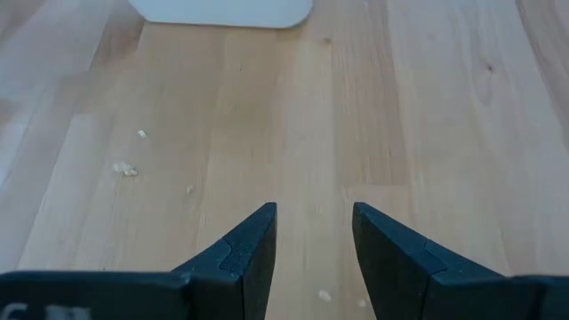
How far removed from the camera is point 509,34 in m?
0.209

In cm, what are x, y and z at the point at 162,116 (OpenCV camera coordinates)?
(-10.4, -3.8, 23.9)

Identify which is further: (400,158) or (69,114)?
(69,114)

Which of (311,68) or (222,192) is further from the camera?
(311,68)

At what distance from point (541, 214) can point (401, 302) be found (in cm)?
14.8

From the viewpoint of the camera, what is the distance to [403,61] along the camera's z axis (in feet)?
0.711

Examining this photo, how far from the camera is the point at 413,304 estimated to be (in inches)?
2.52

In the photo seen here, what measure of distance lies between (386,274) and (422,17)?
8.93 inches

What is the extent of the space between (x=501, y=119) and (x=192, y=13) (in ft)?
0.883

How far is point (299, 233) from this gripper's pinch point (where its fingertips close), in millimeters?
77

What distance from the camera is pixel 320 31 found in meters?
0.243

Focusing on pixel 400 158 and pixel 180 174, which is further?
pixel 180 174

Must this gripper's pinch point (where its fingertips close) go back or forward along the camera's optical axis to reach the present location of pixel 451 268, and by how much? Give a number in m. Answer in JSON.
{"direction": "back", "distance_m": 0.050}

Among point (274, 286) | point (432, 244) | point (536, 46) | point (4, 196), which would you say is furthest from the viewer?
point (4, 196)

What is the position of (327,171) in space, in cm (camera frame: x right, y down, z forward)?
(2.7, 0.6, 19.5)

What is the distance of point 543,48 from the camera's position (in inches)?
7.85

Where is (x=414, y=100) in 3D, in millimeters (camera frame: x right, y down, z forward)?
(90, -44, 202)

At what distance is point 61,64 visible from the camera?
289mm

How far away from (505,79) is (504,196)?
85 mm

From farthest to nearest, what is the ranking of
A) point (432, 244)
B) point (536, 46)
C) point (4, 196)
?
point (4, 196) → point (536, 46) → point (432, 244)

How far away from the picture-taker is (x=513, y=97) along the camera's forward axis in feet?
0.624

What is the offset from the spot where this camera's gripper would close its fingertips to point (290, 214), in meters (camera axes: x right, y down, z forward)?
(-0.008, 0.015, 0.078)

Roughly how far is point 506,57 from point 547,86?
3.3 cm

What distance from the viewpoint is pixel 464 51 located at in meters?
0.210

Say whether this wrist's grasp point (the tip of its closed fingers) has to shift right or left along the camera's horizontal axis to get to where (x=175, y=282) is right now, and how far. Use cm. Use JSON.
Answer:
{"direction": "left", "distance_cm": 2.4}

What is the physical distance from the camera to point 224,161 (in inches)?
8.35
